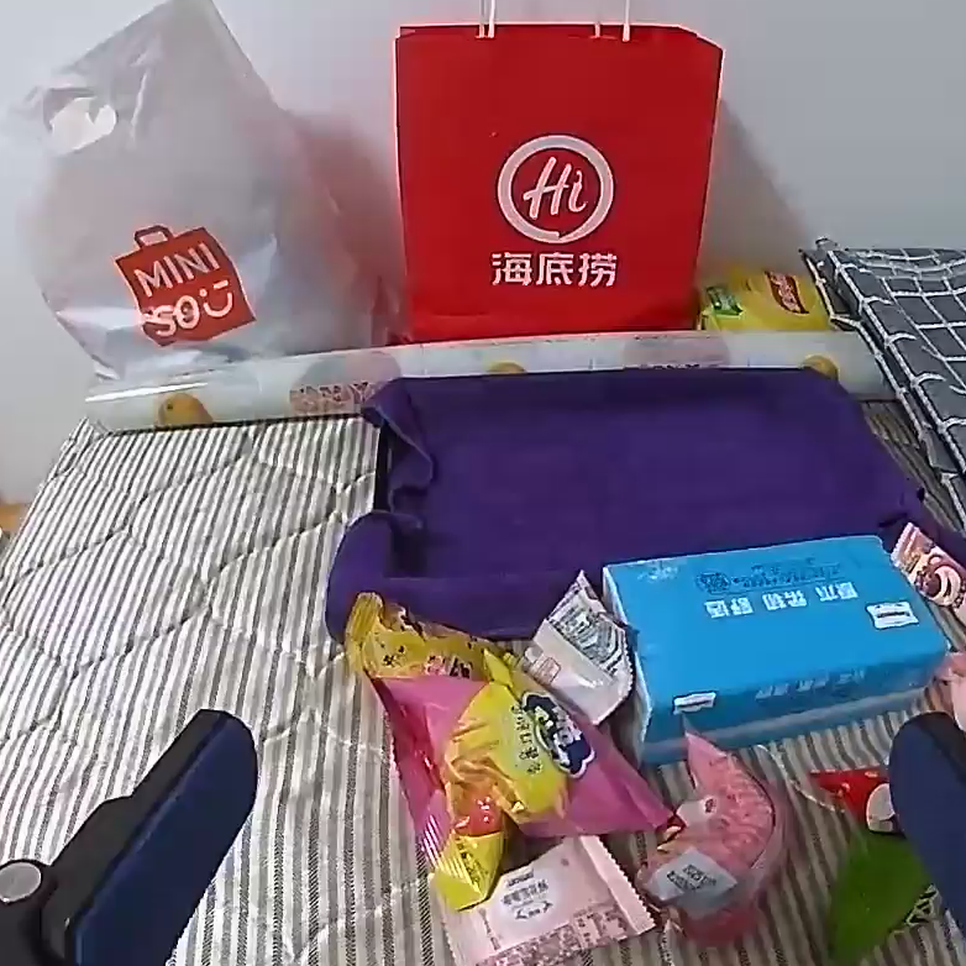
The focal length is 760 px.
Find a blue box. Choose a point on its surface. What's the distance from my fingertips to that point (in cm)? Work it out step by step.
Where the fingertips would meet: pixel (573, 699), depth ≈ 13.1 cm
Blue box: pixel (762, 644), depth ≈ 32.7 cm
Ahead = object depth - fingertip depth = 32.7 - 13.1 = 19.6 cm
Right of the fingertips ≈ 8.4 cm
Down from the fingertips ≈ 2.9 cm
Distance = √(ahead² + right² + down²) = √(19.6² + 8.4² + 2.9²) = 21.5 cm
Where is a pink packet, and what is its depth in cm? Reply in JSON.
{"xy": [563, 906], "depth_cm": 26.9}
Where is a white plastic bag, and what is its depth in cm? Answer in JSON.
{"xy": [179, 225], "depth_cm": 45.1}
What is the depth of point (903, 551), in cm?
41.2
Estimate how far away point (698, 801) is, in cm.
28.8
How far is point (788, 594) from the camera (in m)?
0.350
